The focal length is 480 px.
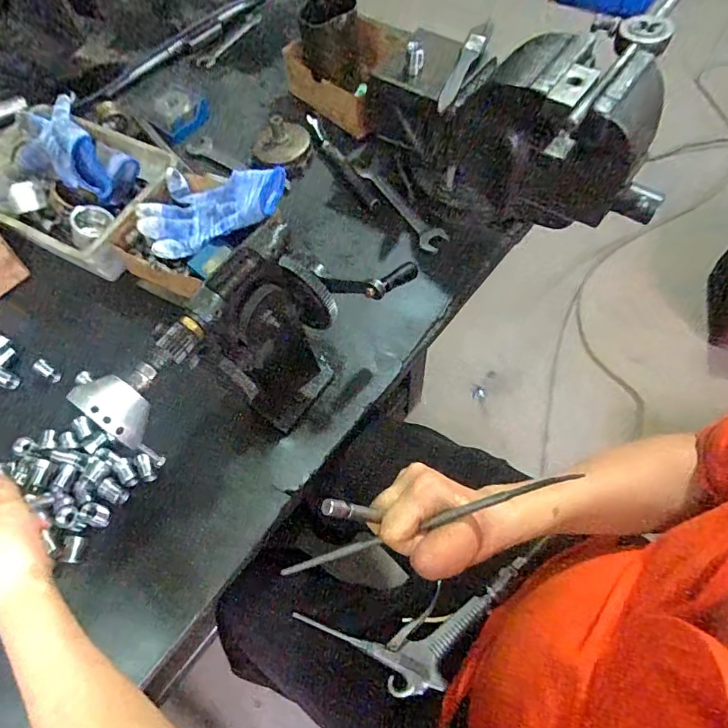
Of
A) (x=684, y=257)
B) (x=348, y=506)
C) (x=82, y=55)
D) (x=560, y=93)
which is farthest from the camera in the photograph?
(x=684, y=257)

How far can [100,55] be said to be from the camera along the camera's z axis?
0.847 m

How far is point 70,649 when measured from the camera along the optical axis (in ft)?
0.849

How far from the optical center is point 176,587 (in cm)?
41.0

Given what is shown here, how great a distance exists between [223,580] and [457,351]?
89.8 cm

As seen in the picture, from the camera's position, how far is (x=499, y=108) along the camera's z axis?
510mm

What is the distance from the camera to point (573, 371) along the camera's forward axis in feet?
3.929

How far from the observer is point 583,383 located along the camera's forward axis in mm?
1188

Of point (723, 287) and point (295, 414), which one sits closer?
point (295, 414)

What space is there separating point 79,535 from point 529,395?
101.3 cm

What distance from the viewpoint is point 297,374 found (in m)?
0.489

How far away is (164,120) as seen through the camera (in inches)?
27.61

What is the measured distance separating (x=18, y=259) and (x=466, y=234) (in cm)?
54.8

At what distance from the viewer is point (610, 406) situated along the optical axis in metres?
1.169

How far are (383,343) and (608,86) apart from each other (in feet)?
0.967

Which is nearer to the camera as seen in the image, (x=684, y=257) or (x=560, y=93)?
(x=560, y=93)

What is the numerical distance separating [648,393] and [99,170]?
118.5 centimetres

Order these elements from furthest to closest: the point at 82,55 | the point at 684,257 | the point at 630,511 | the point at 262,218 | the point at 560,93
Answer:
the point at 684,257 → the point at 82,55 → the point at 262,218 → the point at 560,93 → the point at 630,511

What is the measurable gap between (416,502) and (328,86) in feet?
1.878

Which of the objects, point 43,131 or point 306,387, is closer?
point 306,387

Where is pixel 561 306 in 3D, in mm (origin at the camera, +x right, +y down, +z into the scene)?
(517, -139, 1358)

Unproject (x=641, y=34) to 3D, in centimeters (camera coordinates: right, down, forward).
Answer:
(25.8, -30.4, 52.1)

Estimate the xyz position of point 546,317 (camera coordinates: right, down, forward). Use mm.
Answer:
(468, -108, 1327)
